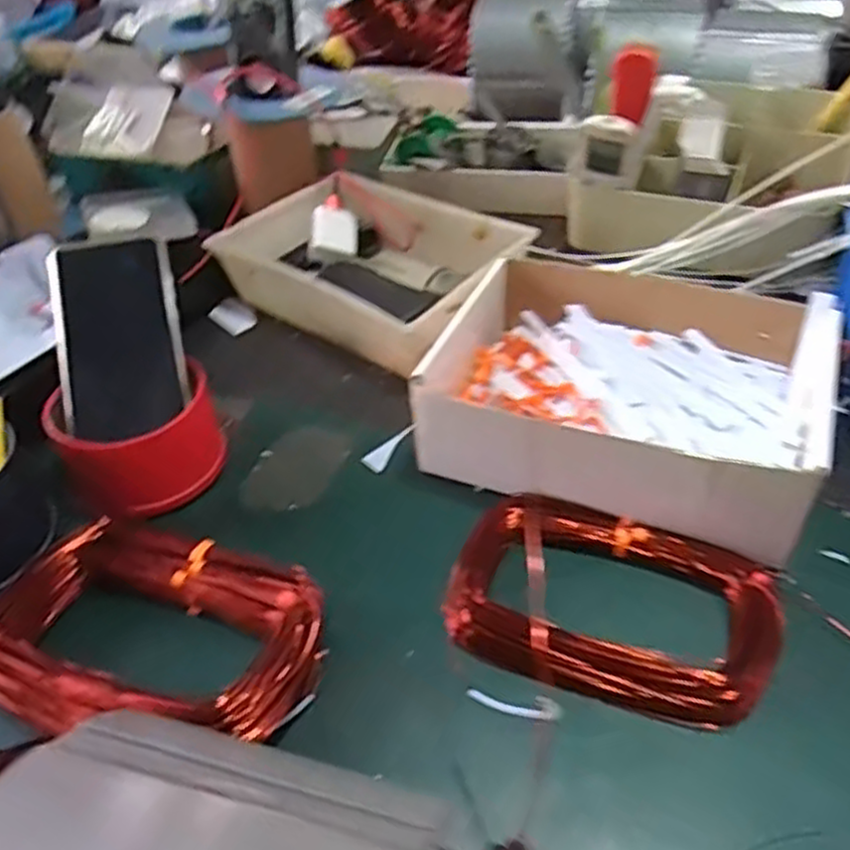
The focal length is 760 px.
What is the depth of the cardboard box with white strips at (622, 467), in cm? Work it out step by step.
Opposite edges: (410, 384), (833, 436)
Actual size ~ 28.7 cm
Apparent size = sqrt((833 - 410)**2 + (436 - 384)**2) = 426 px
Depth = focal length * actual size / apparent size = 760 * 28.7 / 426 = 51.2 cm
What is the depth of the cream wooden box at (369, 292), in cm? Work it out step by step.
Opposite edges: (205, 247), (536, 232)
Actual size ~ 29.2 cm
Apparent size = sqrt((536 - 205)**2 + (247 - 232)**2) = 331 px
Depth = focal length * actual size / apparent size = 760 * 29.2 / 331 = 67.0 cm
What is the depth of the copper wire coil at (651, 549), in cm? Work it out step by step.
Opposite edges: (453, 562), (777, 664)
Actual size ~ 19.0 cm
Apparent size = sqrt((777 - 453)**2 + (664 - 562)**2) = 340 px
Depth = focal length * actual size / apparent size = 760 * 19.0 / 340 = 42.5 cm
